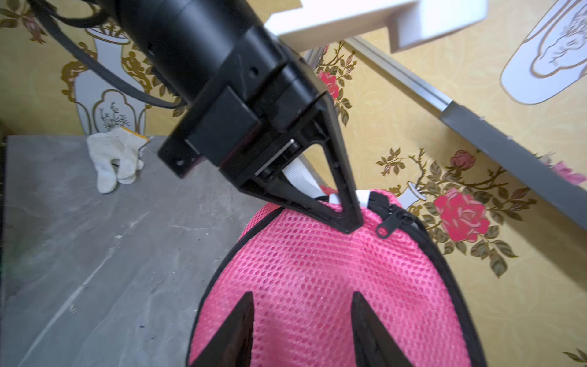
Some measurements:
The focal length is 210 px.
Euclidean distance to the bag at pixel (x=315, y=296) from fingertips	0.024m.
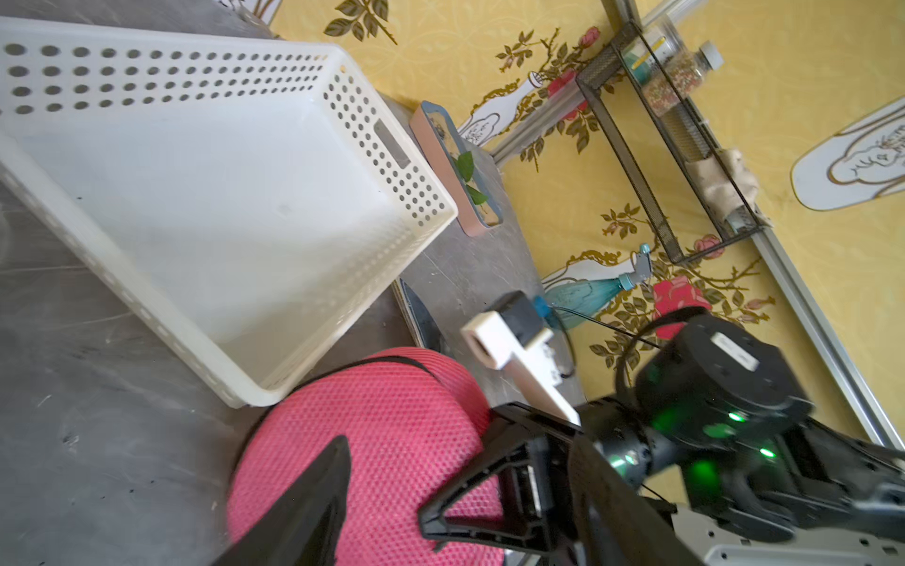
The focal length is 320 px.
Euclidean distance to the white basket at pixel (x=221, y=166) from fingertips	0.354m.
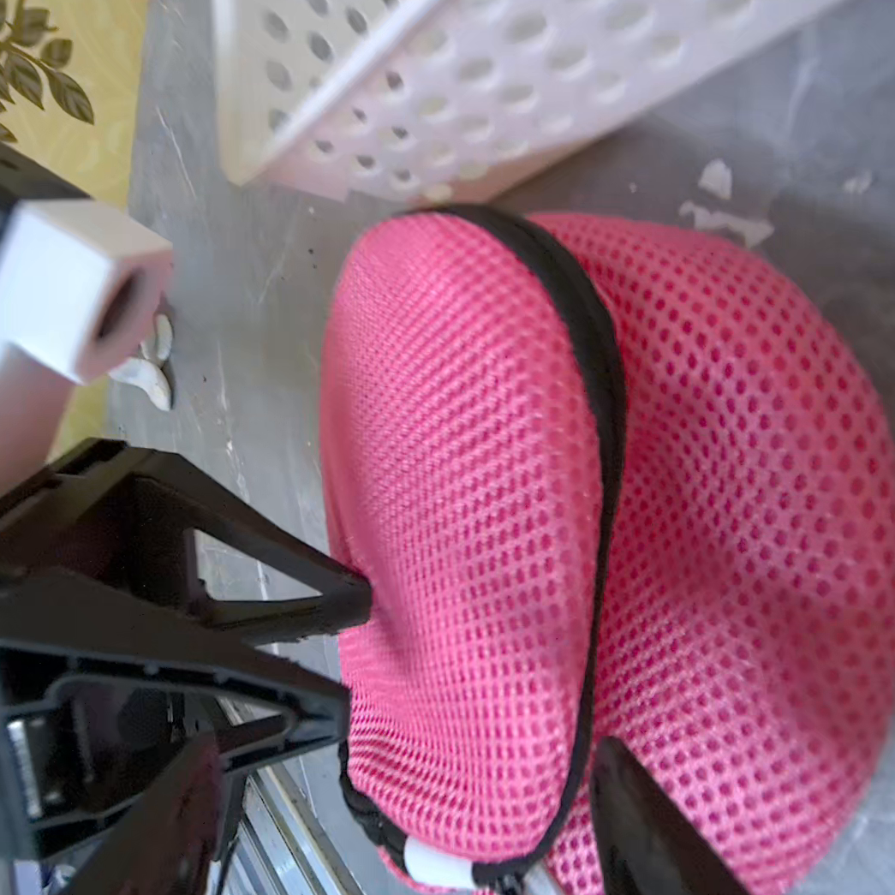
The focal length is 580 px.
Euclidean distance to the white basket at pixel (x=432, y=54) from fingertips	0.123m.
